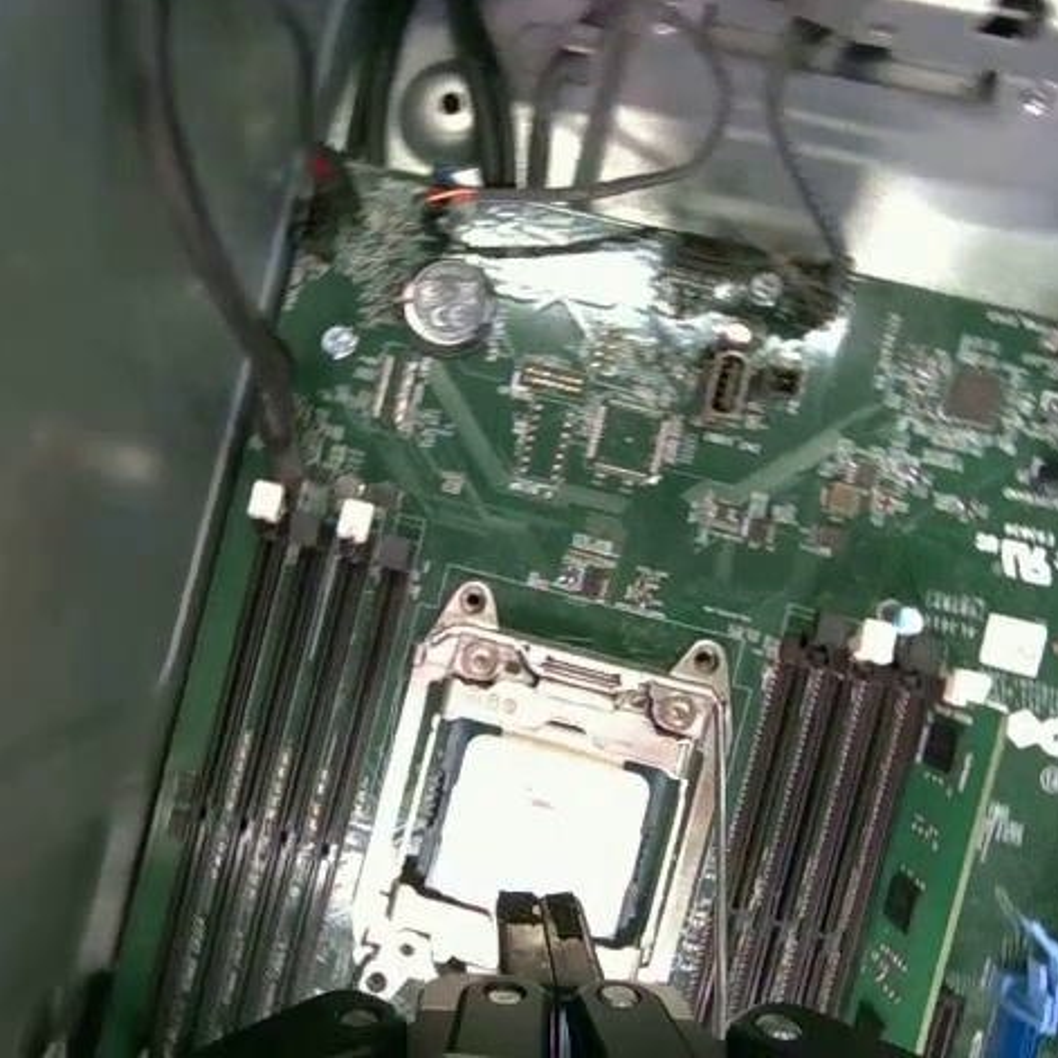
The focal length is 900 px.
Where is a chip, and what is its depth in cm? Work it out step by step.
Pixel: (976, 394)
Edge pixels: (948, 389), (1000, 402)
Size in pixels = √((1000 − 948)² + (402 − 389)²) = 54 px
True size ≈ 1.2 cm
Depth = focal length × true size / size in pixels = 900 × 1.2 / 54 = 20.0 cm
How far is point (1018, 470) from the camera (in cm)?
20.2
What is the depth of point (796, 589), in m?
0.205
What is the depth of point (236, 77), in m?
0.164
